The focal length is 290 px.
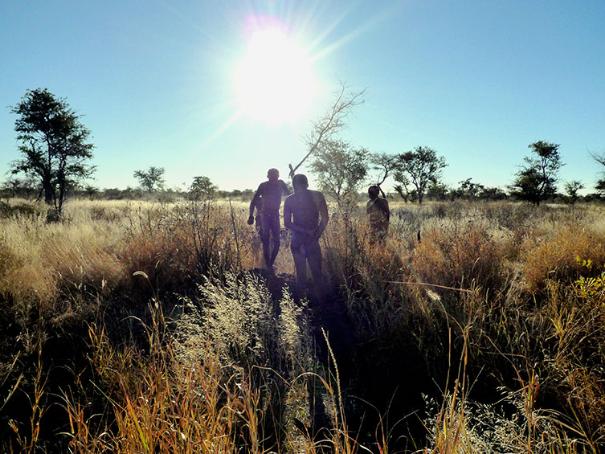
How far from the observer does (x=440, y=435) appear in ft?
3.86

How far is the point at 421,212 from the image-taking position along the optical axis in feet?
61.4

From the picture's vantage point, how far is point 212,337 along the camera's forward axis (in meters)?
2.51

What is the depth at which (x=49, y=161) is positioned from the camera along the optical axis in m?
16.4

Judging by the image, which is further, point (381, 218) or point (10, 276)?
point (381, 218)

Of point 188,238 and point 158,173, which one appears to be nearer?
point 188,238

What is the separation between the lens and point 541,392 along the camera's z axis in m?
2.16

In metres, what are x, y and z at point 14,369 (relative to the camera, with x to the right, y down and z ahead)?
(-2.57, 1.27, 2.60)

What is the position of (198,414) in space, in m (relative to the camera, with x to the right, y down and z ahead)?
(-0.54, 0.97, 1.52)

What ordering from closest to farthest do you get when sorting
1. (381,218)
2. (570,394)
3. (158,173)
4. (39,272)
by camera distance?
1. (570,394)
2. (39,272)
3. (381,218)
4. (158,173)

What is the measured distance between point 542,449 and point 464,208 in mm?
19182

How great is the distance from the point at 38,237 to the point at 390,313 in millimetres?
6786

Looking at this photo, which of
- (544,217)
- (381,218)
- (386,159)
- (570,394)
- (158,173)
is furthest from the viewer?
(158,173)

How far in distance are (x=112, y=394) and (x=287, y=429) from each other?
1.40 metres

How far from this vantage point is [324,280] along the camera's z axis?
4.64m

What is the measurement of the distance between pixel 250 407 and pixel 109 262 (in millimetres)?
4229

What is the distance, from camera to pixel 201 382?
1.69 metres

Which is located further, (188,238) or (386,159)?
(386,159)

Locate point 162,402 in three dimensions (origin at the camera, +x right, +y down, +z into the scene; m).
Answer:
(-0.77, 0.96, 1.60)

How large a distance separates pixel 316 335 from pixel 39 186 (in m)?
42.1

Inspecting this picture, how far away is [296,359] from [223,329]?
0.76 m

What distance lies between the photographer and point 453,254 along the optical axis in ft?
13.5

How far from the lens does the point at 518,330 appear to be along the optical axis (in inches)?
108
